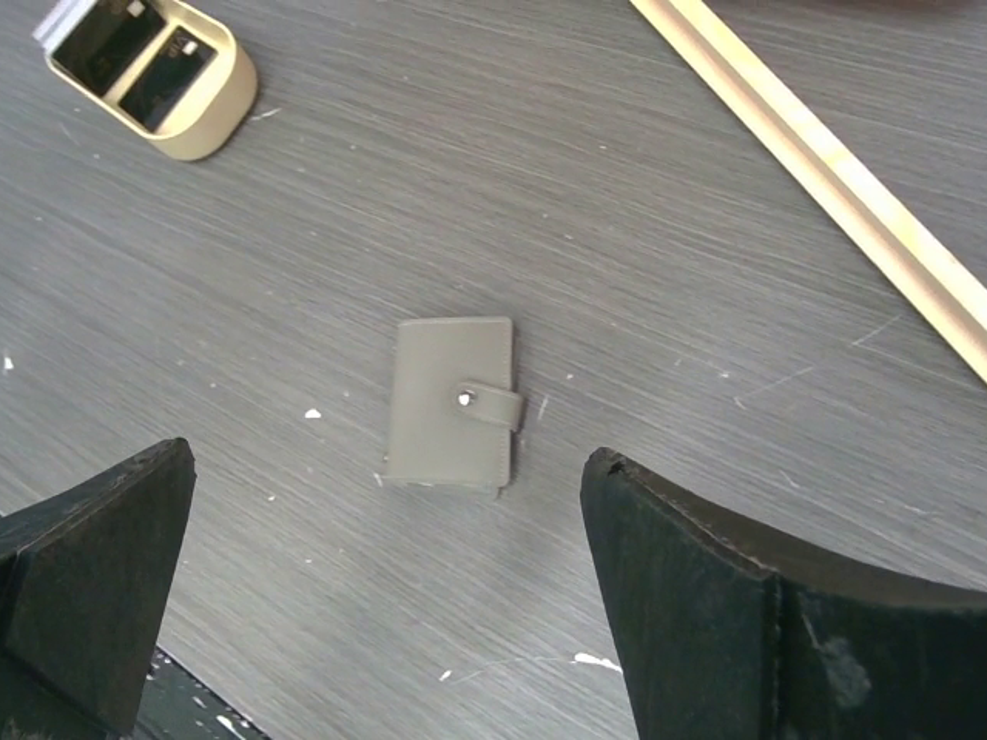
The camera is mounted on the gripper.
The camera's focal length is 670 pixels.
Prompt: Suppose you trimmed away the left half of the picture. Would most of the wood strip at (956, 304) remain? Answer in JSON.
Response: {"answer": "yes"}

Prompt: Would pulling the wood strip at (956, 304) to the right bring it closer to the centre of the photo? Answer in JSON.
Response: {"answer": "no"}

